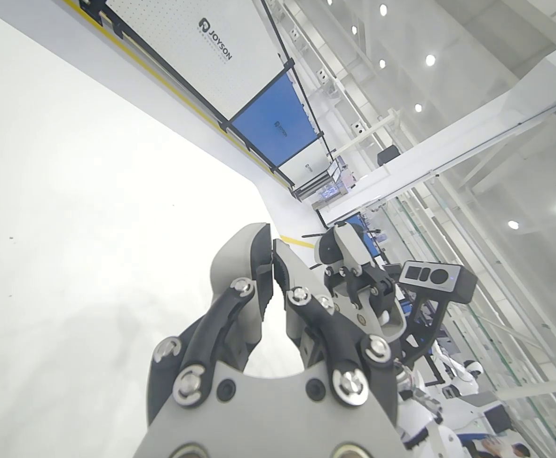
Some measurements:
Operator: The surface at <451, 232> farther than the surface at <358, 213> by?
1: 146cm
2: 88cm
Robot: 2
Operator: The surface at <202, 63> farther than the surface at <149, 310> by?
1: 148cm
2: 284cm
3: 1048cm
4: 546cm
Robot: 1
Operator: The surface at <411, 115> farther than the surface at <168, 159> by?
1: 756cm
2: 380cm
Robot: 2
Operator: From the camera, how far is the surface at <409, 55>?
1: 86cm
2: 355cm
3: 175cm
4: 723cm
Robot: 2
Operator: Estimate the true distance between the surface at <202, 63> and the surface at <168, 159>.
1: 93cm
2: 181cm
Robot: 2
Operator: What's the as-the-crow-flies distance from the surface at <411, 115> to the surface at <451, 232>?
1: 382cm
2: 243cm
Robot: 2
